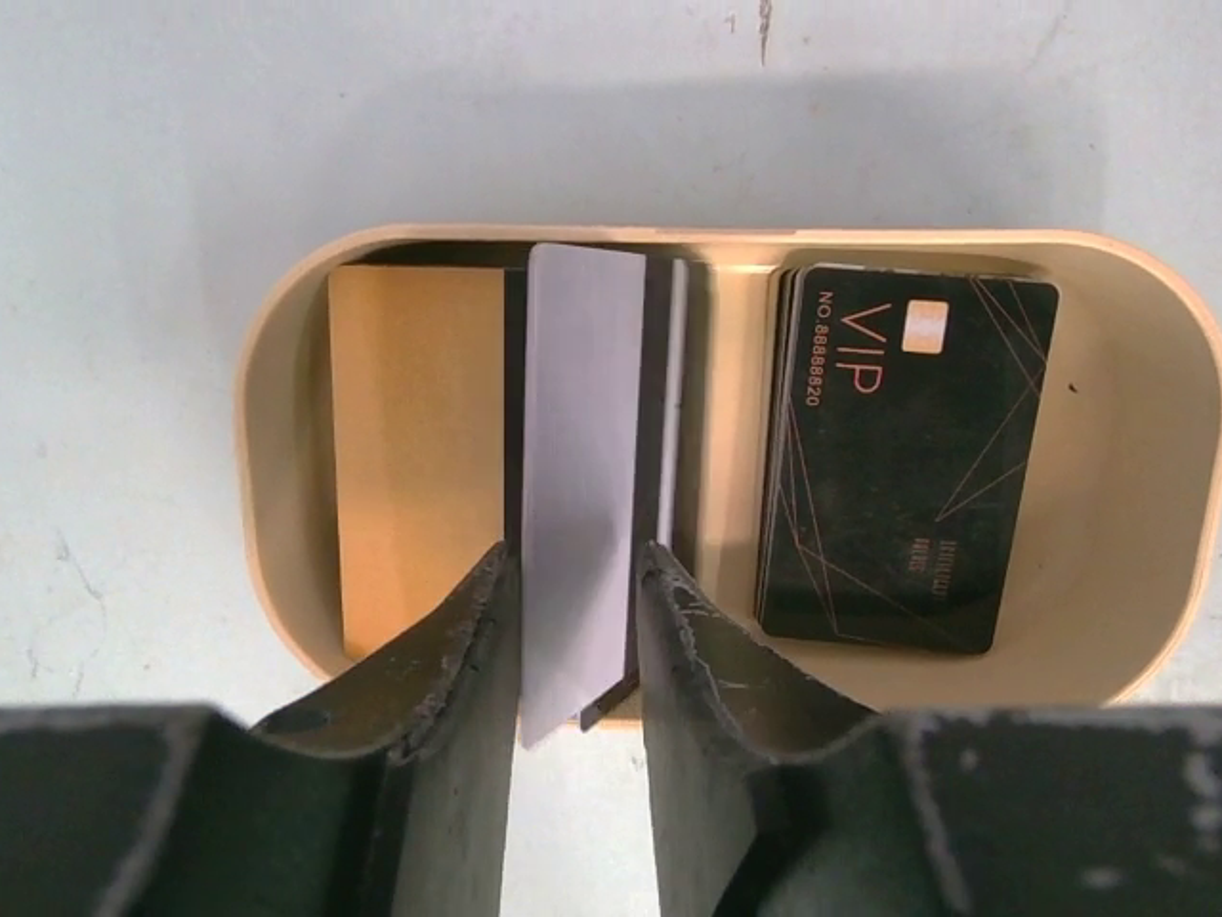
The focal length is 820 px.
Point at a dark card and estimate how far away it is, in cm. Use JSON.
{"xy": [911, 348], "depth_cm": 17.5}
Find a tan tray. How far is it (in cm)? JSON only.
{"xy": [1137, 415], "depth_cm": 17.7}
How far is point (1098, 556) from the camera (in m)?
0.19
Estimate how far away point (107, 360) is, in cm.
20.7
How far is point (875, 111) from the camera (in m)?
0.18
